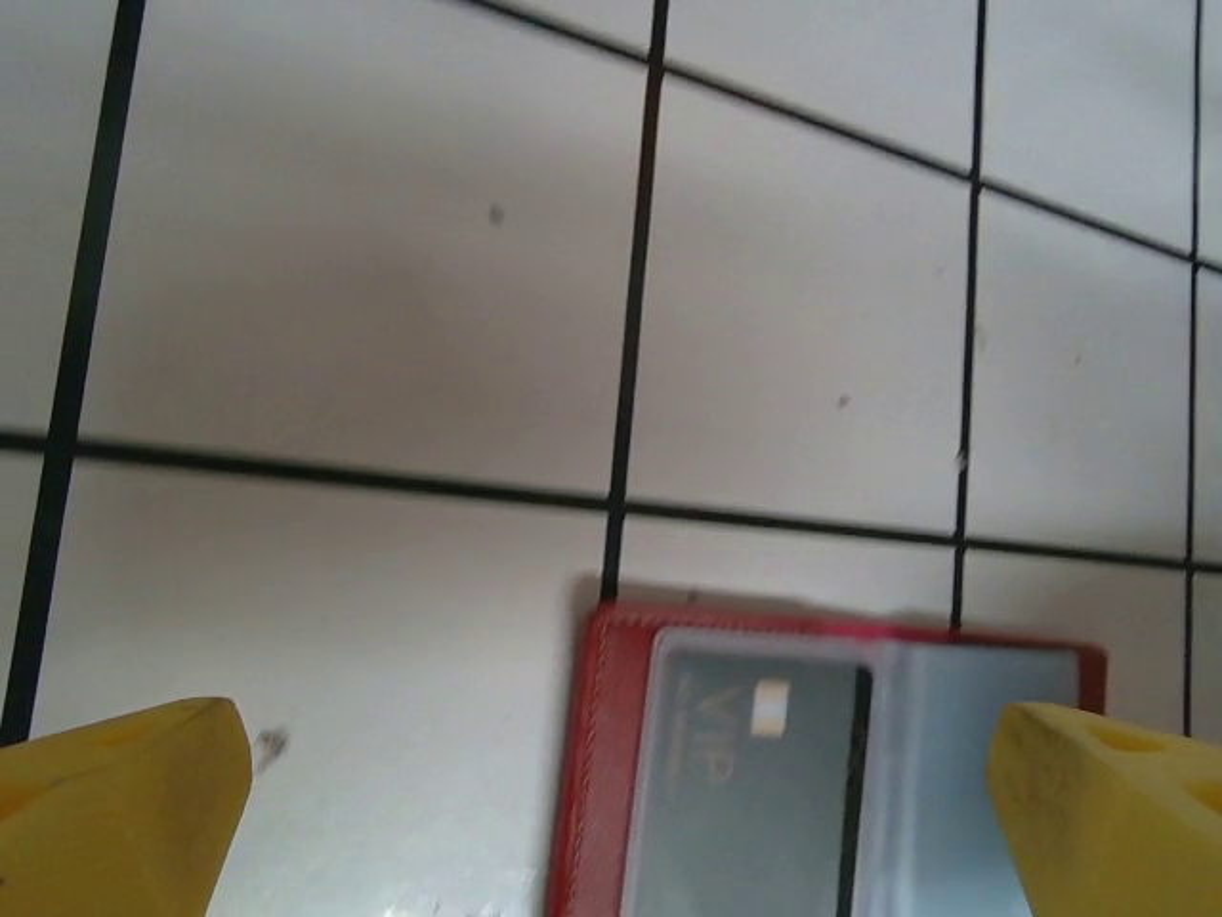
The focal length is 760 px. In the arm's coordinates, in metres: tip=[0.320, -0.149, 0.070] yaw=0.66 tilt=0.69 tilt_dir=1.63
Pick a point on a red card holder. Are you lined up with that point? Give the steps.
Red card holder: at (617, 644)
Spot straight below the gripper: (487, 663)
Error right in the picture ~ 0.025 m
Error up in the picture ~ 0.003 m
Picture right, in the arm's axes = (cos(yaw), sin(yaw)) = (cos(0.66), sin(0.66)) = (0.790, 0.613)
Picture up, in the arm's axes = (-sin(yaw), cos(yaw)) = (-0.613, 0.790)
Move = error right * picture right + error up * picture up = 0.025 * (0.790, 0.613) + 0.003 * (-0.613, 0.790) = (0.018, 0.018) m
New position = tip + move = (0.320, -0.149) + (0.018, 0.018) = (0.338, -0.131) m
Distance to move = sqrt(0.018**2 + 0.018**2) = 0.025 m
Lined up (within 0.02 m)? 0.025 >= 0.02, so no
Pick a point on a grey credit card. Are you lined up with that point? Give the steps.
Grey credit card: at (753, 765)
Spot straight below the gripper: (487, 663)
Error right in the picture ~ 0.059 m
Error up in the picture ~ -0.025 m
Picture right, in the arm's axes = (cos(yaw), sin(yaw)) = (cos(0.66), sin(0.66)) = (0.790, 0.613)
Picture up, in the arm's axes = (-sin(yaw), cos(yaw)) = (-0.613, 0.790)
Move = error right * picture right + error up * picture up = 0.059 * (0.790, 0.613) + (-0.025) * (-0.613, 0.790) = (0.062, 0.016) m
New position = tip + move = (0.320, -0.149) + (0.062, 0.016) = (0.382, -0.133) m
Distance to move = sqrt(0.062**2 + 0.016**2) = 0.064 m
Lined up (within 0.02 m)? 0.064 >= 0.02, so no
